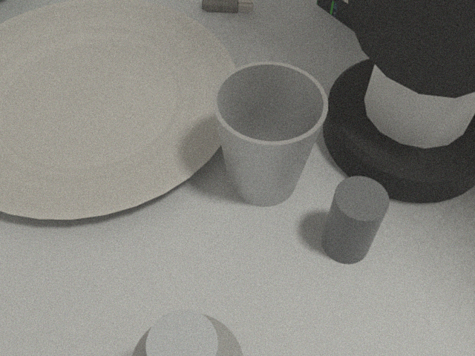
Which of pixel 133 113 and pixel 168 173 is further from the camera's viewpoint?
pixel 133 113

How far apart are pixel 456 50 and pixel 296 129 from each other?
0.423ft

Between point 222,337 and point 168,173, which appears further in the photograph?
point 168,173

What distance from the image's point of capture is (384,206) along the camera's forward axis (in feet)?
1.064

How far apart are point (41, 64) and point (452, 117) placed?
0.352 m

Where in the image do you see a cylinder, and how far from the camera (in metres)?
(354,219), 0.319 metres

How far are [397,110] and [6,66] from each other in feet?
1.110

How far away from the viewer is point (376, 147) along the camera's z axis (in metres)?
0.383

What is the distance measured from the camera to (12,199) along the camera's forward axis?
375 mm

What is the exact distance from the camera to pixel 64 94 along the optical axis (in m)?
0.453

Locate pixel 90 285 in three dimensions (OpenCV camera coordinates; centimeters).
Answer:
(-9.9, 7.3, 35.3)

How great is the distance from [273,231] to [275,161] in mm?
68

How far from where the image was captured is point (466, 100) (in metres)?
0.347

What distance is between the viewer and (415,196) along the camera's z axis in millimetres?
386

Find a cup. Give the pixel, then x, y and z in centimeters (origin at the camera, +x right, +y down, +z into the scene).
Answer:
(267, 116), at (2.3, -4.6, 39.1)

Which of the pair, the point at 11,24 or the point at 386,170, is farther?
the point at 11,24

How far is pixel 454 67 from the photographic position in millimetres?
295

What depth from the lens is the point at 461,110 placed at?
35.4 centimetres

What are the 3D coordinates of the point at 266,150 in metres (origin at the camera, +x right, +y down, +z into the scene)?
(0.018, -0.017, 0.322)
